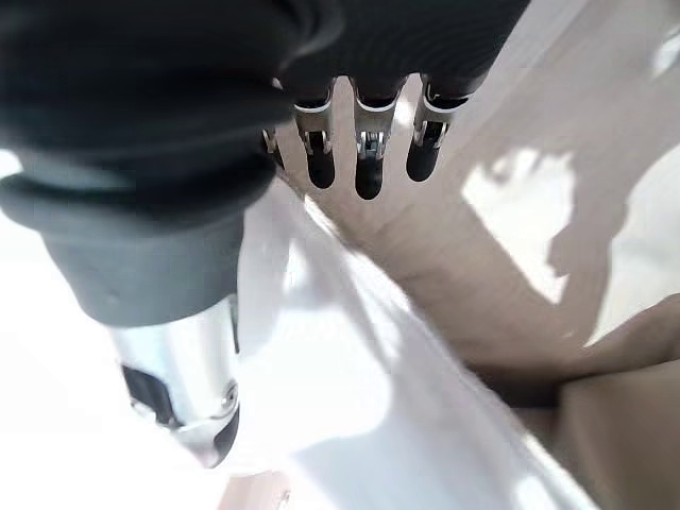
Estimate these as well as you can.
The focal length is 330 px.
the surface at (x=150, y=377) further than 6 in from cam -> No.
The surface at (x=138, y=336) — depth? Reply in plain English. -> 3.0 in.
Check whether the surface at (x=424, y=70) lies at a greater depth than the surface at (x=31, y=41). -> Yes.
